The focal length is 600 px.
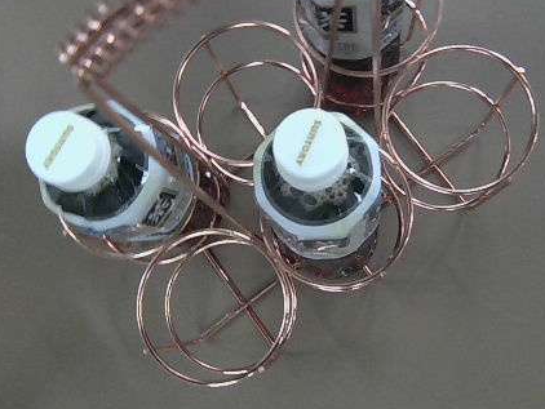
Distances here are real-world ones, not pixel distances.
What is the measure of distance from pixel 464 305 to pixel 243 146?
20.1cm

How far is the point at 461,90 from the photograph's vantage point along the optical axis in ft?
1.472

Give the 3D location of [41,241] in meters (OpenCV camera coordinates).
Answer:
(-0.176, 0.029, 0.469)

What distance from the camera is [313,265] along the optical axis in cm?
34.2

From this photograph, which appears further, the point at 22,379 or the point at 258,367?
the point at 22,379

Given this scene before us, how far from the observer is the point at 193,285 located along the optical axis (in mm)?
448

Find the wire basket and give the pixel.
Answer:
(215, 307)

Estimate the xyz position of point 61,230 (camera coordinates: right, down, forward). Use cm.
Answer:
(-16.1, 2.0, 46.8)

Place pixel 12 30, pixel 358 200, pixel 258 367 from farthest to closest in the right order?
pixel 12 30, pixel 258 367, pixel 358 200

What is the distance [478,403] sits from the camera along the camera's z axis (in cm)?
40.9

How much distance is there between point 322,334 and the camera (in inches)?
16.94

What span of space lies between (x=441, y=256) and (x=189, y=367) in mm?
200

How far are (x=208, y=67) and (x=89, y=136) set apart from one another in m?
0.232

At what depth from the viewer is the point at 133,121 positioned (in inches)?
12.72

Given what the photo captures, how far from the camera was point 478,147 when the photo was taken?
44.0 cm

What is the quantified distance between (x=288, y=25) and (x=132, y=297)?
0.242 metres

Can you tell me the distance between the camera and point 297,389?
0.426 meters
